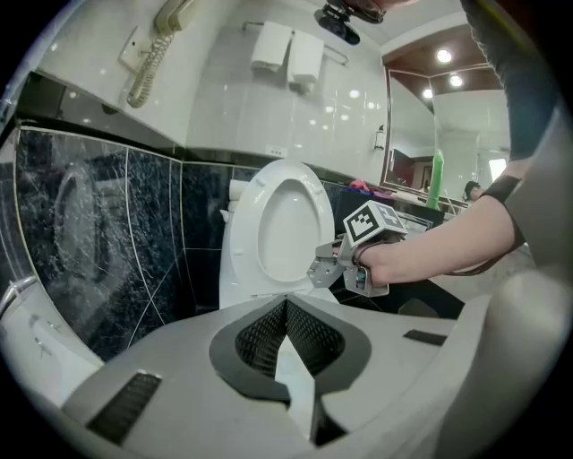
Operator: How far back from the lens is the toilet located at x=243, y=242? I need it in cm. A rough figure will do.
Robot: 36 cm
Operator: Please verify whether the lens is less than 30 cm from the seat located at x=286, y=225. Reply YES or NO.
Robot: NO
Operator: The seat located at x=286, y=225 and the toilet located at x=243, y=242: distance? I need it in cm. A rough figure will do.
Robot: 16 cm
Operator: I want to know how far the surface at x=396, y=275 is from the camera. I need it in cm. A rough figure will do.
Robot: 16 cm
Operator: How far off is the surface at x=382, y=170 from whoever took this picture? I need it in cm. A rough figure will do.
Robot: 78 cm
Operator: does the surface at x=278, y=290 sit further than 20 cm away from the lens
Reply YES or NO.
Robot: YES
